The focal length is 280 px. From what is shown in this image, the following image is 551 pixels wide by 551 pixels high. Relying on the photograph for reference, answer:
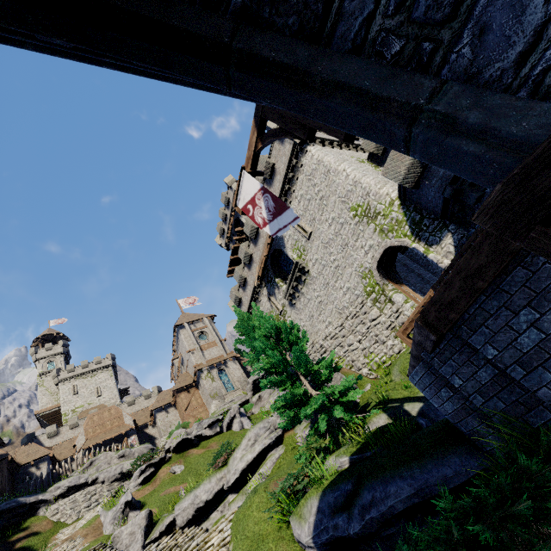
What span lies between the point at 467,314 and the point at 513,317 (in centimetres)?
53

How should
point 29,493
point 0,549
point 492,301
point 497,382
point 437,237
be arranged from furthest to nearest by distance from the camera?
point 29,493 → point 0,549 → point 437,237 → point 497,382 → point 492,301

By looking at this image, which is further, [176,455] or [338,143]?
[176,455]

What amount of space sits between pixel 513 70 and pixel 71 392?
75.1m

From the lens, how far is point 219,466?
52.7ft

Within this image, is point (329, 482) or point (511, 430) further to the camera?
point (329, 482)

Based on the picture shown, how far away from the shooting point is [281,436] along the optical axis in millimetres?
16031

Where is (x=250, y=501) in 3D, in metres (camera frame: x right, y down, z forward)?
(-0.96, 8.88, 10.82)

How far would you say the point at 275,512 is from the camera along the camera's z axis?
8.85 metres

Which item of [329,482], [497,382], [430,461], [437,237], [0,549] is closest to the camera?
[497,382]

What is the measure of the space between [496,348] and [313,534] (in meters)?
6.53

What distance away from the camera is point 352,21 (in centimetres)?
203

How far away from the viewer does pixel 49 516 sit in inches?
901

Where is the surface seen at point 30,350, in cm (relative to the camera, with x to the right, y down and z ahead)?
(-5673, 1745, 6381)

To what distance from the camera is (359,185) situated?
17172 mm

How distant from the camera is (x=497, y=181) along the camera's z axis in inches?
65.0

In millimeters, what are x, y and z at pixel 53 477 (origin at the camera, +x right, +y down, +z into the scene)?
(-21815, 19866, 27109)

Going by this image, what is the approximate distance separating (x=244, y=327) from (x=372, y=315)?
34.1 ft

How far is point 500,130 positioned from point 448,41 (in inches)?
30.2

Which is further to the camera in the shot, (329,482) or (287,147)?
(287,147)

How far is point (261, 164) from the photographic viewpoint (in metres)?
23.4

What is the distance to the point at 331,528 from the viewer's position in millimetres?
6523

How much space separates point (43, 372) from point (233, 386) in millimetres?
50212
